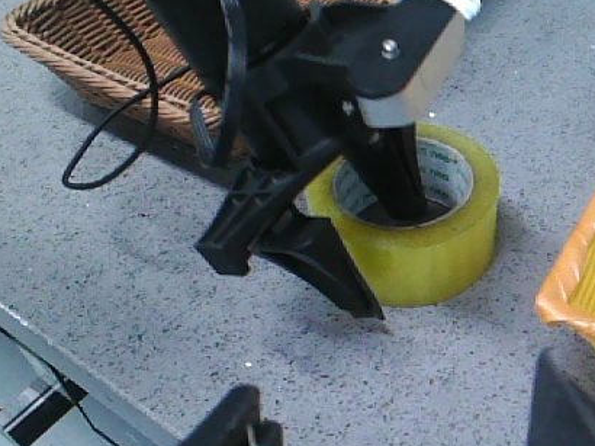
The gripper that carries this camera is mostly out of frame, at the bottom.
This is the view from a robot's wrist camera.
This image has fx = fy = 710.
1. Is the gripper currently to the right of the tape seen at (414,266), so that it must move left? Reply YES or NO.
NO
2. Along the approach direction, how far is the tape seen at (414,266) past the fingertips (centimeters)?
Along the gripper's pointing direction, the tape seen at (414,266) lies ahead of the fingertips by 25 centimeters.
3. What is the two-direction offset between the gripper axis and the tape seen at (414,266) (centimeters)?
To line the gripper up with the tape seen at (414,266) in its own frame, it should move 1 centimeter right and 8 centimeters down.
